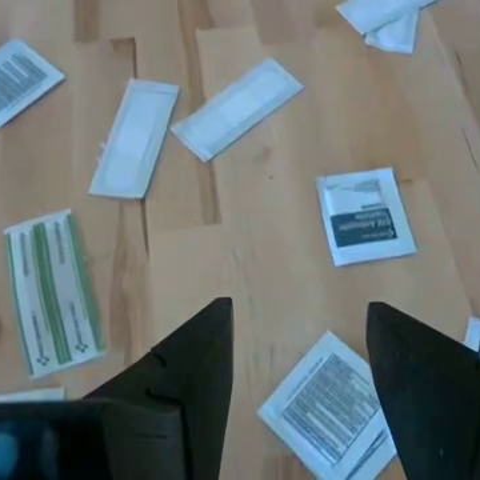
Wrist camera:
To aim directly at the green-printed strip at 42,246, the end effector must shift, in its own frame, down.
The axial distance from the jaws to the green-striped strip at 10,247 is 13.2 centimetres.
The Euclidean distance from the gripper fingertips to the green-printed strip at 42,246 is 19.4 centimetres.
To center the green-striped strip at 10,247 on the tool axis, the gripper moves 15.7 centimetres to the left and 3.0 centimetres down.
